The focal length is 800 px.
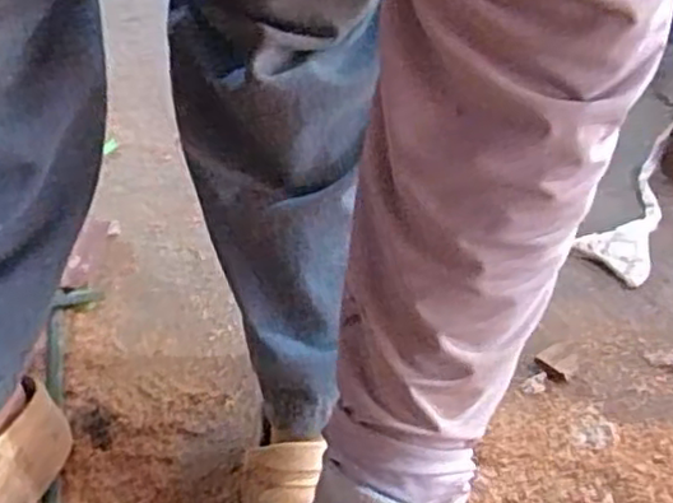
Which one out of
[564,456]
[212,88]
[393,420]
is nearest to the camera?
[393,420]

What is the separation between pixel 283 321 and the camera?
0.60 metres

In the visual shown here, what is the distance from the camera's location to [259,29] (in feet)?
1.70

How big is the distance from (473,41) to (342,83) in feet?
0.93

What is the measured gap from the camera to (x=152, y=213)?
1059mm

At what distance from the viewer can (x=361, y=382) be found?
0.31 m

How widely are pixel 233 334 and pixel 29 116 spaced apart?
0.37m

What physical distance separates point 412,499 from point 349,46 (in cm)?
32.2

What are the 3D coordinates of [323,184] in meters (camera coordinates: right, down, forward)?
(-0.008, -0.046, 0.573)

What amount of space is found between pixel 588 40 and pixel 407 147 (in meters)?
0.07

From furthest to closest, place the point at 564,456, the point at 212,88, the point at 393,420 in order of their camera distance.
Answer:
the point at 564,456
the point at 212,88
the point at 393,420

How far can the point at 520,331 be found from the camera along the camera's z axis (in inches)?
11.94

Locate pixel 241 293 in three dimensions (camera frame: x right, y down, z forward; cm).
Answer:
(-7.0, 3.3, 60.7)

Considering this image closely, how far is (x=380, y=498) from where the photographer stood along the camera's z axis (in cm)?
30.4

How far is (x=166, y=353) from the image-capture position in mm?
860

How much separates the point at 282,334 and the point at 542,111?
0.37 m

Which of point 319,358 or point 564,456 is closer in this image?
point 319,358

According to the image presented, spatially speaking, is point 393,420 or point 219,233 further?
point 219,233

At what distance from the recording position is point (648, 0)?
0.784 ft

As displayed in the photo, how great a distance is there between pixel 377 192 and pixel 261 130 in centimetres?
26.1

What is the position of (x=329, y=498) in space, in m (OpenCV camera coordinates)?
(-0.003, 0.102, 0.324)

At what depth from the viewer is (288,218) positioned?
0.57 meters
